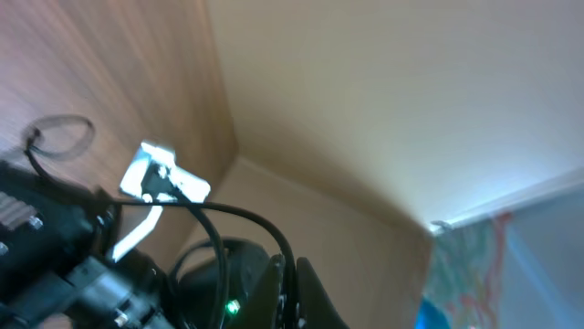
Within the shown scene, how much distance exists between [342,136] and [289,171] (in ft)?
1.15

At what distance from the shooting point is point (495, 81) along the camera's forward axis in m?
0.44

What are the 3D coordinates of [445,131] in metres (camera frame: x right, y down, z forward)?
(0.294, -0.065, 0.565)

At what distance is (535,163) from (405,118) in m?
0.25

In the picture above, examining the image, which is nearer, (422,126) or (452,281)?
(422,126)

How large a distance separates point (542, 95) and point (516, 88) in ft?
0.12

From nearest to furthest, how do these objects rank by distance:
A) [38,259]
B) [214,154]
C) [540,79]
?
1. [38,259]
2. [540,79]
3. [214,154]

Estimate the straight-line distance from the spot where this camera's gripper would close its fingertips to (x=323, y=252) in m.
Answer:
0.93

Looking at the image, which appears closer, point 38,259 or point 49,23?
point 38,259

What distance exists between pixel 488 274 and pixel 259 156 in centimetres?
235.3

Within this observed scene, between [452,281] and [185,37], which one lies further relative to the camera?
[452,281]

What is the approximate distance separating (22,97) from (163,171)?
25.7 cm

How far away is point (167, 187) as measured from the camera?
197mm

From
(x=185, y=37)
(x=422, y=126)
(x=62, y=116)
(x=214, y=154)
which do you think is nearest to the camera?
(x=62, y=116)

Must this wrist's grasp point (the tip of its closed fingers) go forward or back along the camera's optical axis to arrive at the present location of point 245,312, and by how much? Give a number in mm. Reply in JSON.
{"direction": "back", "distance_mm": 36}

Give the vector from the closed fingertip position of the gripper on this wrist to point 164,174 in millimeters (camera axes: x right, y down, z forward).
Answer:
(-84, -28, 102)

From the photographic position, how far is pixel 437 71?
0.46 metres

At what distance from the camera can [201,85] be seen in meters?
0.66

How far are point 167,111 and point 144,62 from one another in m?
0.13

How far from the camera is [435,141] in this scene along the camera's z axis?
60.2cm

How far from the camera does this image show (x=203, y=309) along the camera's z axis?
19.9cm

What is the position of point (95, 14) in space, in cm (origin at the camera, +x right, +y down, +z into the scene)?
(-24.2, -18.5, 35.9)

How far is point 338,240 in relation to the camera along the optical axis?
100.2cm

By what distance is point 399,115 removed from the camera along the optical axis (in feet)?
1.90

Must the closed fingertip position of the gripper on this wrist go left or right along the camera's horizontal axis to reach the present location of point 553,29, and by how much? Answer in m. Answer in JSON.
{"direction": "right", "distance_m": 0.313}

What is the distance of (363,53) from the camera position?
0.49 m

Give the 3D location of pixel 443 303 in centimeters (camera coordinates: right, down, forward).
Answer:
(118.4, 108.3, 229.5)
